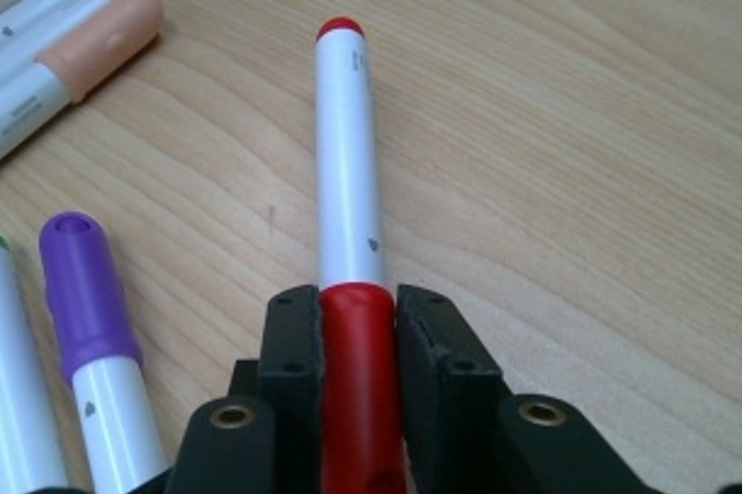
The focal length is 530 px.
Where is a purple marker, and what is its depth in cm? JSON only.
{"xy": [100, 351], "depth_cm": 11.7}
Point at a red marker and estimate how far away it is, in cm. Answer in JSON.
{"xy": [361, 448], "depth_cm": 8.3}
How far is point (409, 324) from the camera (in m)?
0.085
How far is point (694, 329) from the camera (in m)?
0.123
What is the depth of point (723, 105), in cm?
15.6
